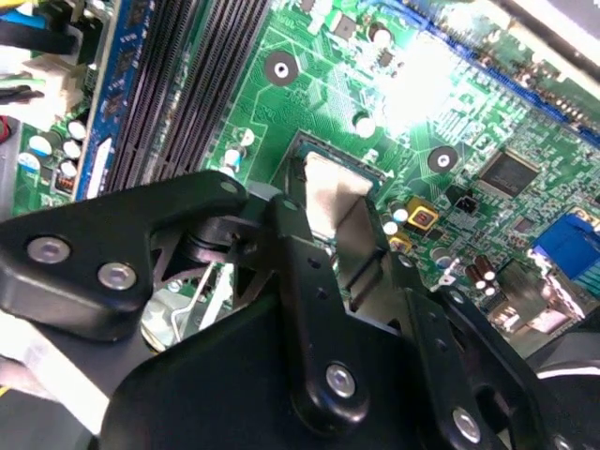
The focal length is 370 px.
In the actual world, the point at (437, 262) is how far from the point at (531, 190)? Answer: Approx. 5.2 centimetres
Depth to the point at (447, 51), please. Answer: Approx. 13.1 centimetres
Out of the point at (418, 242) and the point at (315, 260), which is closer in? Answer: The point at (315, 260)
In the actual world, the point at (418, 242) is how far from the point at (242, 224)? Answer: Approx. 10.3 centimetres
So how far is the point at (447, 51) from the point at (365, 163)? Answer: Approx. 5.0 centimetres
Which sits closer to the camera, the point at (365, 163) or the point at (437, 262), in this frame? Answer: The point at (365, 163)
